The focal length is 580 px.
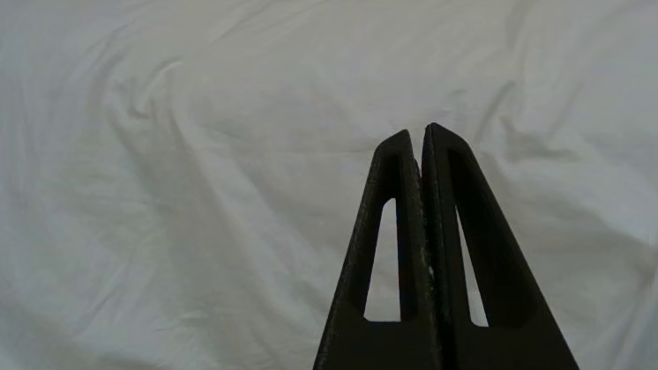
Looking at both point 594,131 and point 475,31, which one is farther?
point 475,31

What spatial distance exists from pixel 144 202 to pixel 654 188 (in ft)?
1.343

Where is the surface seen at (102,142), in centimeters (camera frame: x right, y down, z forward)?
(-19.5, -3.7, 50.8)

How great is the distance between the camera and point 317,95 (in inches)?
18.60

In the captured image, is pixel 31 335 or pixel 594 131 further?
pixel 31 335

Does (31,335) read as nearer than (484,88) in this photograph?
No

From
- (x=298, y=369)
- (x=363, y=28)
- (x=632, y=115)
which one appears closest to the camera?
(x=632, y=115)

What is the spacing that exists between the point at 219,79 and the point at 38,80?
0.170 meters

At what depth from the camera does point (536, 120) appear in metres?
0.430

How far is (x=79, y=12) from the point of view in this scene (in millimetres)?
584

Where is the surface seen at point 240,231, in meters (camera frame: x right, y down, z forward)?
(-0.069, 0.036, 0.457)

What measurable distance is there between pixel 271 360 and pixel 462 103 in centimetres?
25.3

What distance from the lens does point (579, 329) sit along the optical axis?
40.7 cm

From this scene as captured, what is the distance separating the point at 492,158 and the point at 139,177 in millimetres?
299

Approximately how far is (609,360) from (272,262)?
0.866 ft

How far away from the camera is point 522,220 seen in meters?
0.416

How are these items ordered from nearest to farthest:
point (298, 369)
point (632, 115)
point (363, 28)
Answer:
point (632, 115) < point (298, 369) < point (363, 28)

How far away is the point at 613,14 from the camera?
18.38 inches

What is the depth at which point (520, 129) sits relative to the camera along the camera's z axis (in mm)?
432

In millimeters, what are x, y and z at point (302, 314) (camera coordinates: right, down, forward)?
(-19, 100, 445)

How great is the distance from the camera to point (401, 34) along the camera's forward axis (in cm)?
49.7

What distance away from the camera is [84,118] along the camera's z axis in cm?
51.1

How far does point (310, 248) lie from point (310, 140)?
87 mm
